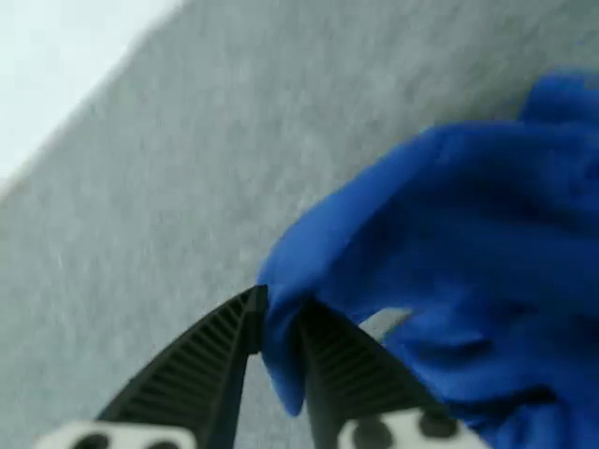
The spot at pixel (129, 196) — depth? around 36.4 cm
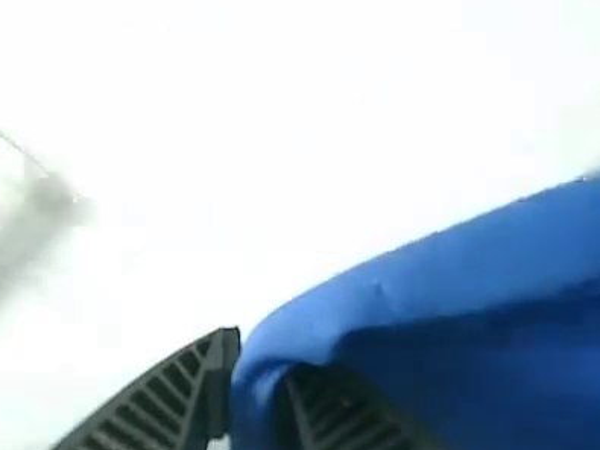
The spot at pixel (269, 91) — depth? around 47.4 cm
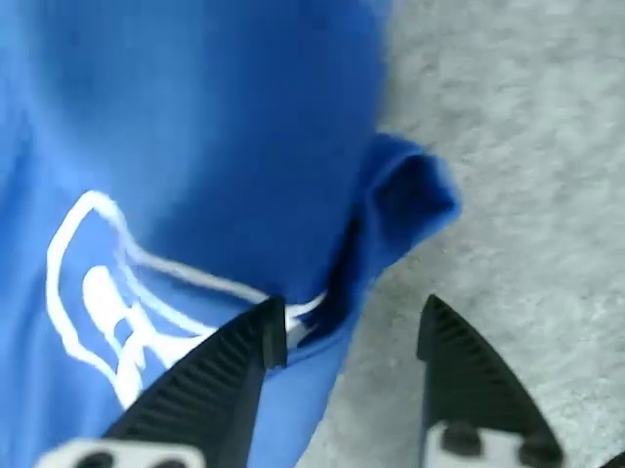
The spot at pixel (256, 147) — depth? around 15.5 cm
